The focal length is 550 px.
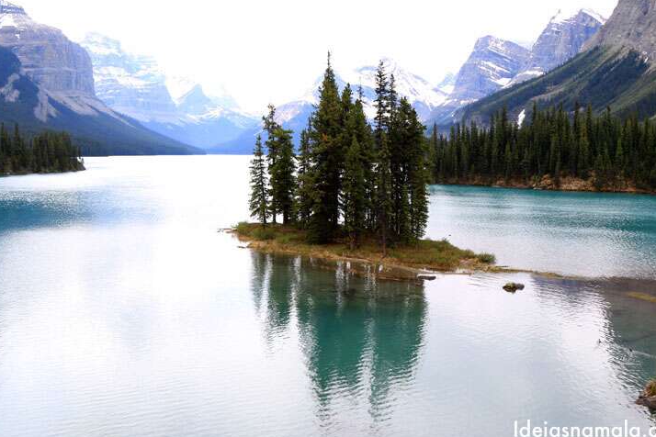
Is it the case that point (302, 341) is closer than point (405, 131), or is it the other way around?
point (302, 341)

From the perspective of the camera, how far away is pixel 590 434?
27.2 metres

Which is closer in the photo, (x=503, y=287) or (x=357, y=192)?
(x=503, y=287)

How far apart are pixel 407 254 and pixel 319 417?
38.9 metres

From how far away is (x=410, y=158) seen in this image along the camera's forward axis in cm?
6889

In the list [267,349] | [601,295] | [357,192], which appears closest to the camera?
[267,349]

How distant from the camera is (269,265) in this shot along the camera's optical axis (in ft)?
212

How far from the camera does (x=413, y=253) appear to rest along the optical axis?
66.4 metres

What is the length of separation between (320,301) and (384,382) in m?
16.8

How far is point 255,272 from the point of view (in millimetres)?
61321

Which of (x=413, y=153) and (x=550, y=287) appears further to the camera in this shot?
(x=413, y=153)

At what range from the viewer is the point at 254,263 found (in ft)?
215

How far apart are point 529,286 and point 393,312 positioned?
16548 mm

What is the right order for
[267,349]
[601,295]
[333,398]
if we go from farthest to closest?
1. [601,295]
2. [267,349]
3. [333,398]

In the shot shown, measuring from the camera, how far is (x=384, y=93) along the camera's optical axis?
69243 mm

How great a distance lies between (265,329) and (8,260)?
3959cm

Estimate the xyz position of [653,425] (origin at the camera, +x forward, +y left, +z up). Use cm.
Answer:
(2765, -1619, -1029)

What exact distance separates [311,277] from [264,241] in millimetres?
20101

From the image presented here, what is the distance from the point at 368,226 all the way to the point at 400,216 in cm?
706

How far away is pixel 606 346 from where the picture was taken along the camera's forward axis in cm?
3782

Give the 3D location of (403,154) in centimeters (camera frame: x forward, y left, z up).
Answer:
(6839, -941, 794)

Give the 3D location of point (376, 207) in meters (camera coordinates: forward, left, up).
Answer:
(67.75, -5.92, 1.42)

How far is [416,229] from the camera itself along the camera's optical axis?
71.4 metres
